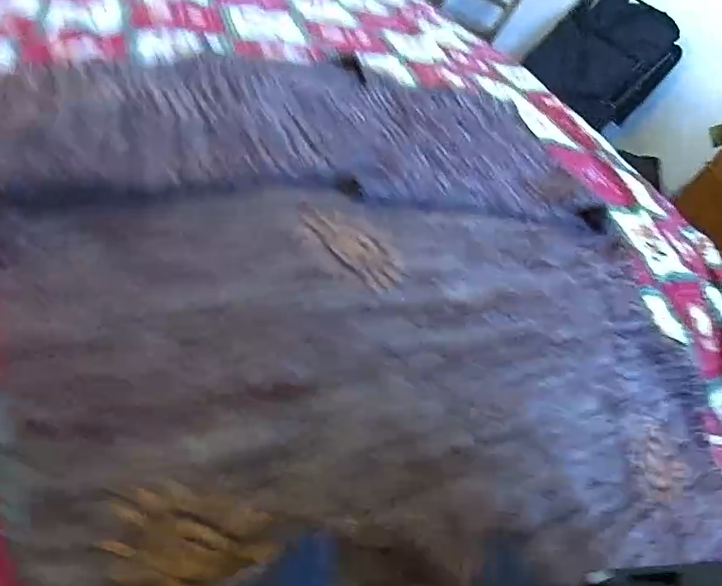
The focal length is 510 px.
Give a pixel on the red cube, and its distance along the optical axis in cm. not in this picture
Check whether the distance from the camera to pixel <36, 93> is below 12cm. no
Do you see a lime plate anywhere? no
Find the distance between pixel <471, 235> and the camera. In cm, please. approximately 30.0cm
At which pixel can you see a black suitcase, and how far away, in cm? <607, 49>, 176.2cm
